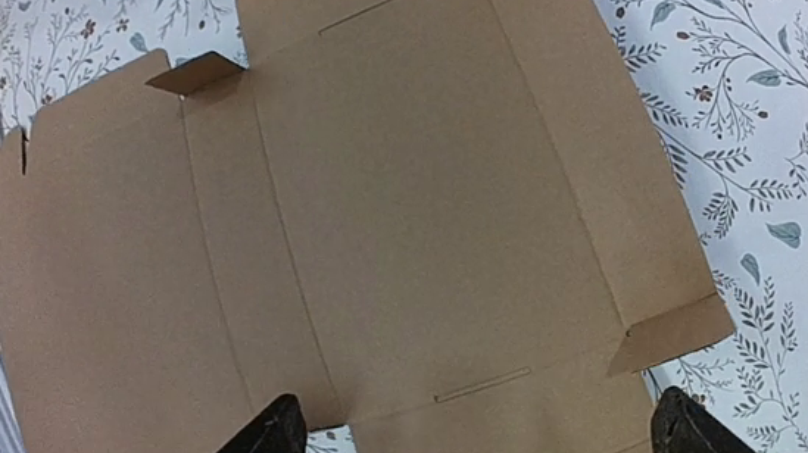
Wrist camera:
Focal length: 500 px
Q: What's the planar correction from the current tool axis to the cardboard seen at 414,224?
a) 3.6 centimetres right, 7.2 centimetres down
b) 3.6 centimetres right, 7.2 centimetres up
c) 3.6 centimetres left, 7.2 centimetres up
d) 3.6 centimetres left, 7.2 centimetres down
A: d)
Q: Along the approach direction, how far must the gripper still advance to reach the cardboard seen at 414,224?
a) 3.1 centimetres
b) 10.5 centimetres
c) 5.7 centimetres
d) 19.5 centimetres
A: d)
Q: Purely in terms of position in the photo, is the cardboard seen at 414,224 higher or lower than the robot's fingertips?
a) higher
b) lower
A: a)
